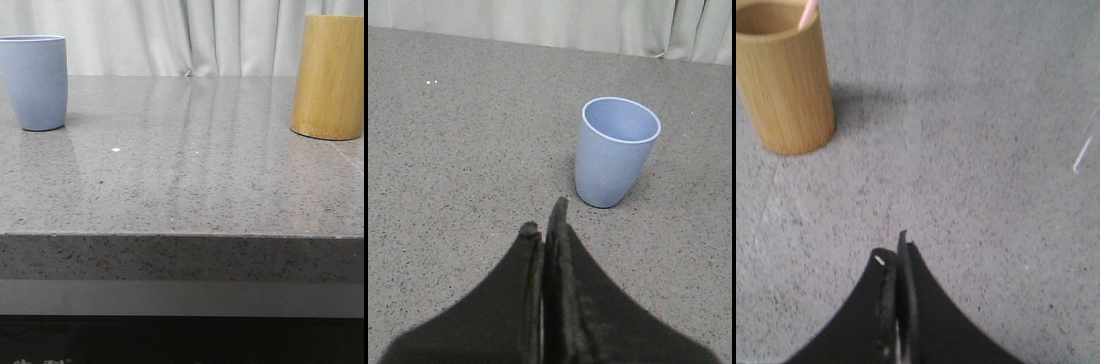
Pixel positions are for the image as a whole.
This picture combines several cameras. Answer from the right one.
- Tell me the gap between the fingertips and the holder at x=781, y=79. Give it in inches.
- 8.9 inches
